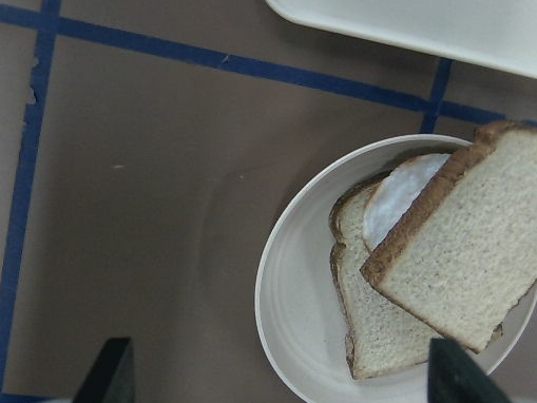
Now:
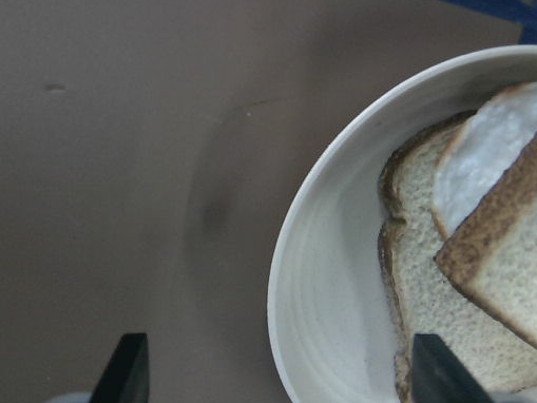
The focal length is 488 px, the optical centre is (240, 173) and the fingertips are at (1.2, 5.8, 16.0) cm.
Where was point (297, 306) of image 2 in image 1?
[275, 303]
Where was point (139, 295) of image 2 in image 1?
[168, 297]
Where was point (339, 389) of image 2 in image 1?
[306, 361]
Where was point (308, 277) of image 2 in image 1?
[283, 284]
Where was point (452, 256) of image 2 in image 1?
[369, 268]
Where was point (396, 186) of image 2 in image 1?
[338, 223]
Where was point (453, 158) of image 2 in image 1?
[374, 205]
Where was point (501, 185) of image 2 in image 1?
[400, 223]
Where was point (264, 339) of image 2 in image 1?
[253, 326]
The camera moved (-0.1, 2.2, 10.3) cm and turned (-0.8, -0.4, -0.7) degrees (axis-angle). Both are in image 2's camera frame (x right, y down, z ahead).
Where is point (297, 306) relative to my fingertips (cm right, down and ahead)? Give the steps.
In image 1: (275, 303)
Lens distortion: small
Corrected for the turn = (275, 303) rotated by (0.8, 0.4, 0.7) degrees = (277, 296)
Parallax in x = 277 - 297 = -20 px
Pixels from centre = 277 - 240 = 37 px
Depth = (focal length × move right - pixels from centre × move ahead) / parallax = (488 × (-0.1) - 37 × 10.3) / (-20) = (-48.8 - 381.1) / (-20) = -429.9 / (-20) = 21.5 cm
Right of the camera = (x - centre x) × depth / focal length = (297 - 240) × 21.5 / 488 = 2.5 cm
Down from the camera = (y - centre y) × depth / focal length = (306 - 173) × 21.5 / 488 = 5.9 cm
From the fingertips = (right, down, depth) - fingertips = (2.5, 5.9, 21.5) - (1.2, 5.8, 16.0) = (1.3, 0.1, 5.5) cm
Between the fingers? no
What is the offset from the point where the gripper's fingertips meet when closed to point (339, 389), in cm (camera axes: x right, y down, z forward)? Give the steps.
In image 1: (306, 361)
Lens distortion: small
Corrected for the turn = (306, 361) rotated by (0.8, 0.4, 0.7) degrees = (307, 354)
Parallax in y = 354 - 389 = -35 px
Pixels from centre = 354 - 173 = 181 px
Depth = (focal length × move down - pixels from centre × move ahead) / parallax = (488 × 2.2 - 181 × 10.3) / (-35) = (1073.6 - 1864.3) / (-35) = -790.7 / (-35) = 22.6 cm
Right of the camera = (x - centre x) × depth / focal length = (339 - 240) × 22.6 / 488 = 4.6 cm
Down from the camera = (y - centre y) × depth / focal length = (389 - 173) × 22.6 / 488 = 10.0 cm
From the fingertips = (right, down, depth) - fingertips = (4.6, 10.0, 22.6) - (1.2, 5.8, 16.0) = (3.4, 4.2, 6.6) cm
Between the fingers? no
